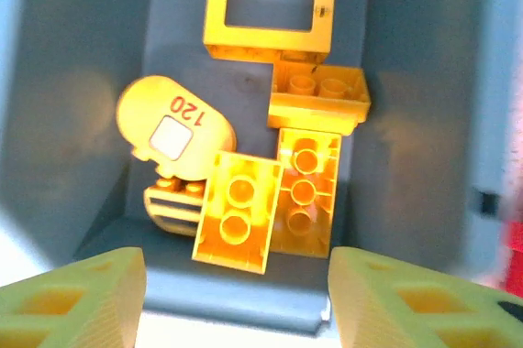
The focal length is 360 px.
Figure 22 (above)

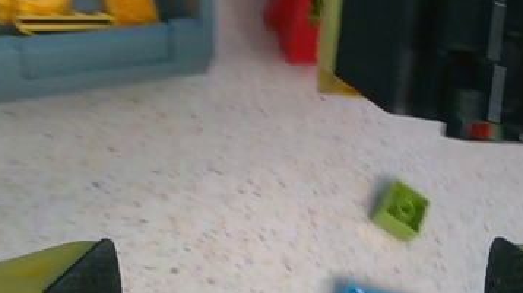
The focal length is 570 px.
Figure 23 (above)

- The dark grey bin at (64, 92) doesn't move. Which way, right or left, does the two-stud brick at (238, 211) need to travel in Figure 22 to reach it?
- left
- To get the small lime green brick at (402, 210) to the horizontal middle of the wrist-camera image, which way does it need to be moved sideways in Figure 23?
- left
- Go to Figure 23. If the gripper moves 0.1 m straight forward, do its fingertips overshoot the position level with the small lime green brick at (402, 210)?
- no
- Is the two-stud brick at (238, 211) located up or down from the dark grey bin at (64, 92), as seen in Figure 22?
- down
